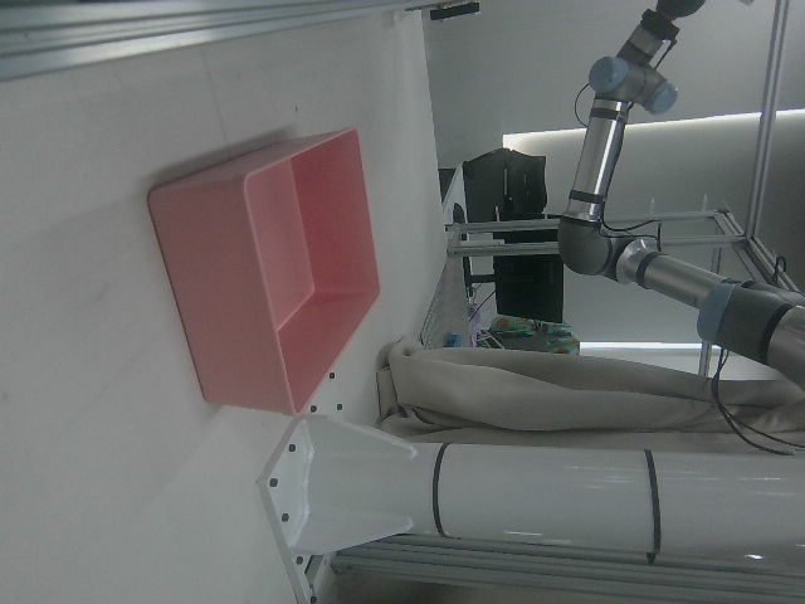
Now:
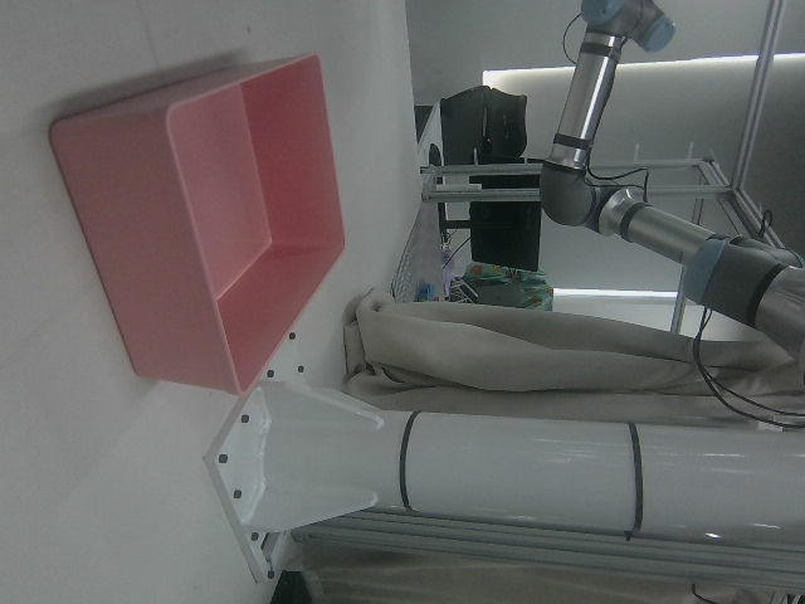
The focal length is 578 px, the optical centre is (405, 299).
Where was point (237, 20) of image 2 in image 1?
[287, 102]
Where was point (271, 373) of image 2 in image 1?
[314, 408]
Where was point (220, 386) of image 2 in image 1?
[278, 409]
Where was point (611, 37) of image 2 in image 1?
[618, 102]
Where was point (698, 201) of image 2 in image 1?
[716, 251]
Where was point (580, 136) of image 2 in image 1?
[594, 192]
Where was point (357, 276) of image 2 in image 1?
[388, 324]
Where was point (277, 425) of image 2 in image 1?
[319, 456]
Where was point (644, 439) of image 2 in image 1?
[659, 465]
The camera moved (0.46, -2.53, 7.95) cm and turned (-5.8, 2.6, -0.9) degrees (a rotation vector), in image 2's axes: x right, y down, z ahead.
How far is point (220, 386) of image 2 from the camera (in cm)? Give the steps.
Match in image 1: (278, 409)
Lens distortion: small
Corrected for the turn = (278, 409) rotated by (5.8, -2.6, 0.9) degrees = (251, 348)
Shift in y = 348 − 386 = -38 px
Pixels from centre = 348 − 299 = 49 px
Depth = (focal length × move down − pixels from centre × move ahead) / shift = (578 × (-2.53) − 49 × 7.95) / (-38) = (-1462.34 − 389.55) / (-38) = -1851.89 / (-38) = 48.7 cm
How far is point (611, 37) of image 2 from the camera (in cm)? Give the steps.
Match in image 1: (618, 102)
Lens distortion: small
Corrected for the turn = (618, 102) rotated by (5.8, -2.6, 0.9) degrees = (600, 41)
Shift in x = 600 − 611 = -11 px
Pixels from centre = 600 − 405 = 195 px
Depth = (focal length × move right − pixels from centre × move ahead) / shift = (578 × 0.46 − 195 × 7.95) / (-11) = (265.88 − 1550.25) / (-11) = -1284.37 / (-11) = 116.8 cm
